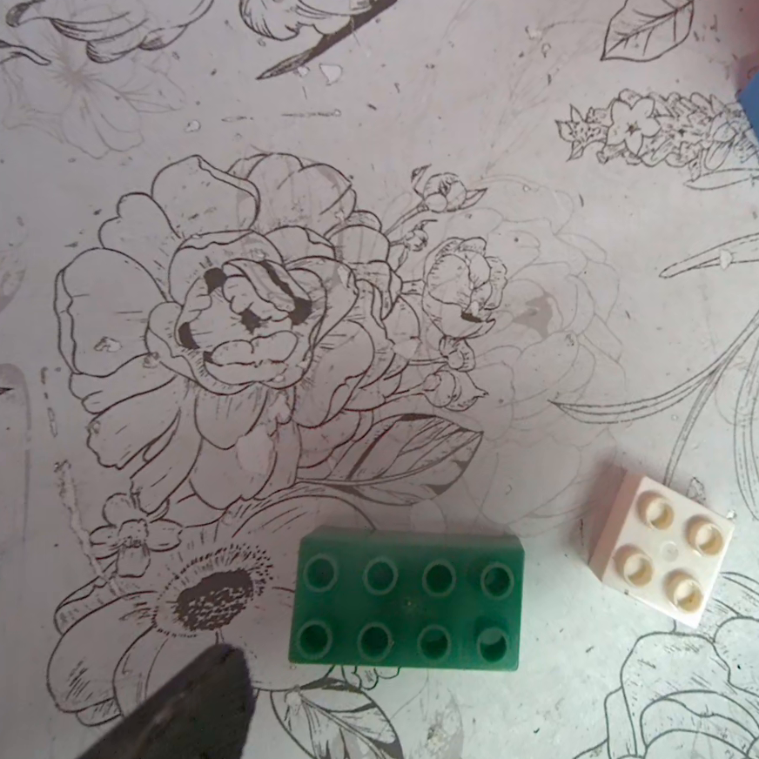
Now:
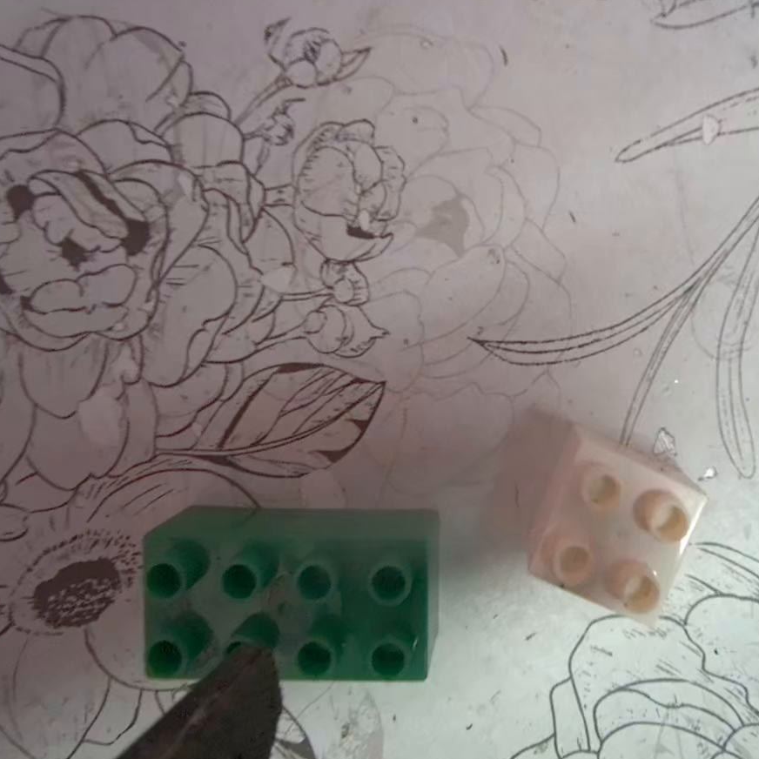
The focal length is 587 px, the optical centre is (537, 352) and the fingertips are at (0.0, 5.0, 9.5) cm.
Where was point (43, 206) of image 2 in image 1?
[231, 284]
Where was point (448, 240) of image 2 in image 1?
[536, 326]
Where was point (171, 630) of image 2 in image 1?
[318, 617]
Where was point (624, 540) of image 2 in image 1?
[676, 555]
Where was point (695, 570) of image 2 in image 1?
[720, 595]
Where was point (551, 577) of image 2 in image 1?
[618, 585]
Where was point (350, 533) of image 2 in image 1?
[463, 544]
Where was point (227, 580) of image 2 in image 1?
[370, 575]
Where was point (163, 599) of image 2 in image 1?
[317, 589]
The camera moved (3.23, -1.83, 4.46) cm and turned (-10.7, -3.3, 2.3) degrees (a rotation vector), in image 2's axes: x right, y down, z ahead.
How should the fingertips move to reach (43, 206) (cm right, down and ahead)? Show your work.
Match in image 1: (231, 284)
Lens distortion: small
Without the rotation = (231, 284) rotated by (10.7, 3.3, -2.3) degrees = (258, 185)
Parallax in x = 258 − 43 = 215 px
Pixels from centre = 258 − 537 = -279 px
Depth = (focal length × move right − pixels from centre × move ahead) / parallax = (587 × 3.23 − (-279) × 4.46) / 215 = (1896.01 − (-1244.34)) / 215 = 3140.35 / 215 = 14.6 cm
Right of the camera ≈ -12.3 cm
Down from the camera ≈ -3.4 cm
From the fingertips = (right, down, depth) − fingertips = (-12.3, -3.4, 14.6) − (0.0, 5.0, 9.5) = (-12.3, -8.4, 5.1) cm
Is that point where the fingertips would close? no
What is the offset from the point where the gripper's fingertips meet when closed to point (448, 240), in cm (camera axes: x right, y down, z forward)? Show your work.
Match in image 1: (536, 326)
Lens distortion: small
Without the rotation = (536, 326) rotated by (10.7, 3.3, -2.3) degrees = (567, 213)
Parallax in x = 567 − 448 = 119 px
Pixels from centre = 567 − 537 = 30 px
Depth = (focal length × move right − pixels from centre × move ahead) / parallax = (587 × 3.23 − 30 × 4.46) / 119 = (1896.01 − 133.8) / 119 = 1762.21 / 119 = 14.8 cm
Right of the camera ≈ -2.2 cm
Down from the camera ≈ -2.7 cm
From the fingertips = (right, down, depth) − fingertips = (-2.2, -2.7, 14.8) − (0.0, 5.0, 9.5) = (-2.2, -7.7, 5.3) cm
Is that point where the fingertips would close? no
